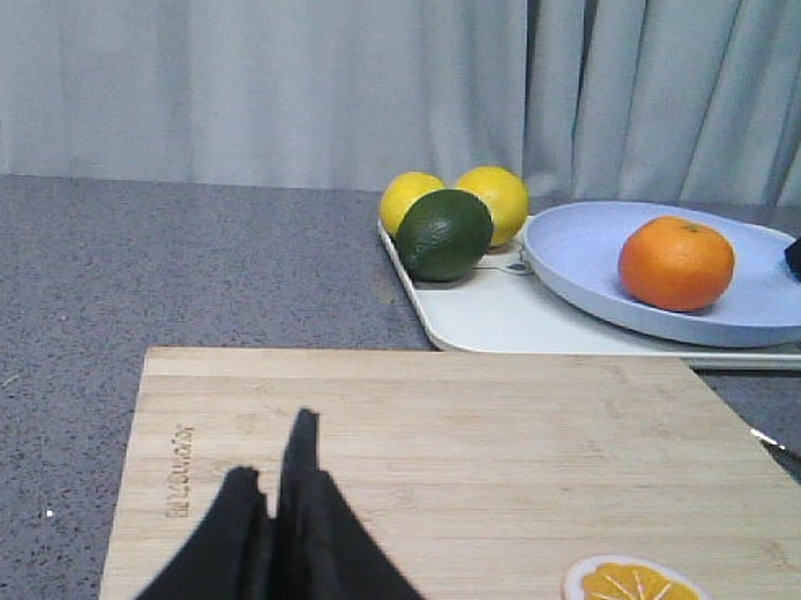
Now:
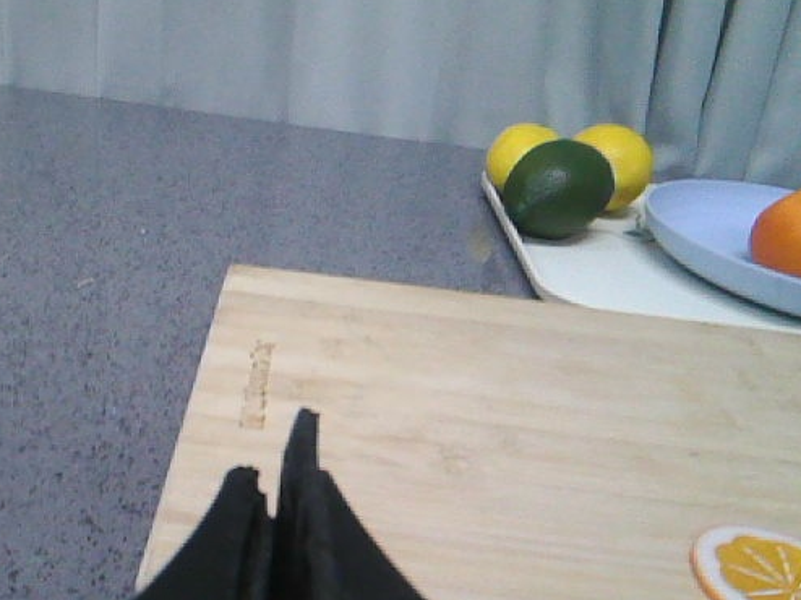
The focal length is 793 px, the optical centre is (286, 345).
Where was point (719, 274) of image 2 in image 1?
[590, 304]
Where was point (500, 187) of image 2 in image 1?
[393, 236]
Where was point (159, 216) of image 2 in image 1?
[77, 299]
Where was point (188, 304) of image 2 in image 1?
[112, 390]
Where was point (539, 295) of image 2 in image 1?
[433, 344]
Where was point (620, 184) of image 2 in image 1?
[499, 223]
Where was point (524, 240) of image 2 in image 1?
[418, 288]
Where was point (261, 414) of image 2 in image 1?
[185, 501]
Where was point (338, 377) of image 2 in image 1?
[252, 453]
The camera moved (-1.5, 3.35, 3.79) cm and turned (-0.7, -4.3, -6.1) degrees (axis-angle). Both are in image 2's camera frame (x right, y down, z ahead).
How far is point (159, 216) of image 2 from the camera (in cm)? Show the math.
Same point in image 1: (77, 299)
Lens distortion: small
Corrected for the turn = (77, 299) rotated by (0.7, 4.3, 6.1) degrees = (146, 272)
Shift in y = 272 - 216 = 56 px
Pixels from centre = 272 - 345 = -73 px
Depth = (focal length * move down - pixels from centre * move ahead) / shift = (793 * 3.35 - (-73) * 3.79) / 56 = (2656.55 - (-276.67)) / 56 = 2933.22 / 56 = 52.4 cm
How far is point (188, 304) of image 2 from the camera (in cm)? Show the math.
Same point in image 1: (112, 390)
Lens distortion: small
Corrected for the turn = (112, 390) rotated by (0.7, 4.3, 6.1) degrees = (170, 364)
Shift in y = 364 - 304 = 60 px
Pixels from centre = 364 - 345 = 19 px
Depth = (focal length * move down - pixels from centre * move ahead) / shift = (793 * 3.35 - 19 * 3.79) / 60 = (2656.55 - 72.01) / 60 = 2584.54 / 60 = 43.1 cm
